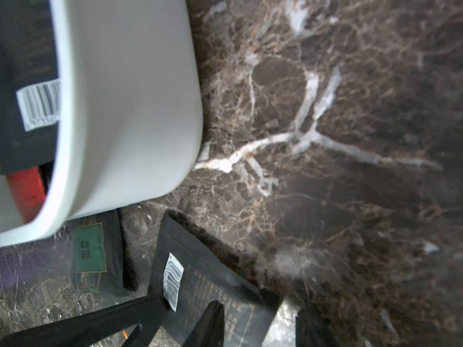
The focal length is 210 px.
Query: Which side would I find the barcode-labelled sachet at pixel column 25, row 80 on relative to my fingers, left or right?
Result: Left, I think.
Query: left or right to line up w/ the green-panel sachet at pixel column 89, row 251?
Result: Looks like left.
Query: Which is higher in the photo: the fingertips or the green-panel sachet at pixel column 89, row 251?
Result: The green-panel sachet at pixel column 89, row 251 is higher in the photo.
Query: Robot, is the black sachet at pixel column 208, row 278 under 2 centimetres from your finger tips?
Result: nope
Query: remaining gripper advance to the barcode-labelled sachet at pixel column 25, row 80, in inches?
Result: 1.4 inches in the pointing direction.
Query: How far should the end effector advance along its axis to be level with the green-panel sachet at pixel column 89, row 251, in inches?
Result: That'd be 2.7 inches.
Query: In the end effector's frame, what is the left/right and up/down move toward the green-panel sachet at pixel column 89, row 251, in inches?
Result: The alignment correction needed for the green-panel sachet at pixel column 89, row 251 in the gripper's frame is 5.6 inches left and 1.3 inches down.
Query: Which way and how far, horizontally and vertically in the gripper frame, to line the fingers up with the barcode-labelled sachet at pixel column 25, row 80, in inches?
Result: Move the gripper 3.9 inches left and 3.4 inches up.
